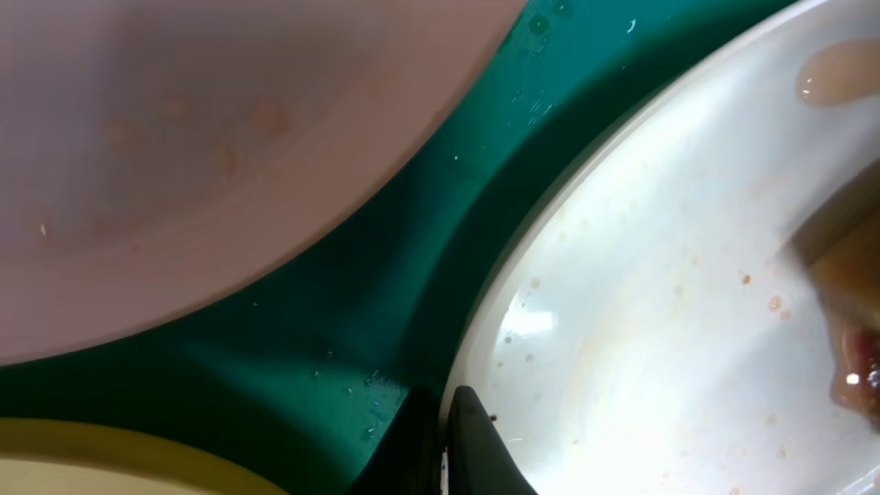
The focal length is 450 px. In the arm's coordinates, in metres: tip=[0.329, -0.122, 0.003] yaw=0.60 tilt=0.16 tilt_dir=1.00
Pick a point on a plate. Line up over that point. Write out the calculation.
Plate: pixel (646, 362)
Spot straight below the gripper: (434, 384)
Error right in the image ≈ 0.052 m
Error up in the image ≈ 0.001 m
Image right, in the arm's axes = (cos(yaw), sin(yaw)) = (cos(0.60), sin(0.60)) = (0.825, 0.565)
Image up, in the arm's axes = (-sin(yaw), cos(yaw)) = (-0.565, 0.825)
Move = error right · image right + error up · image up = 0.052 · (0.825, 0.565) + 0.001 · (-0.565, 0.825) = (0.042, 0.030) m
New position = tip + move = (0.329, -0.122) + (0.042, 0.030) = (0.371, -0.092) m
Length of the move = √(0.042² + 0.030²) = 0.052 m
Lined up to begin with (within 0.02 m)? 0.052 ≥ 0.02, so no
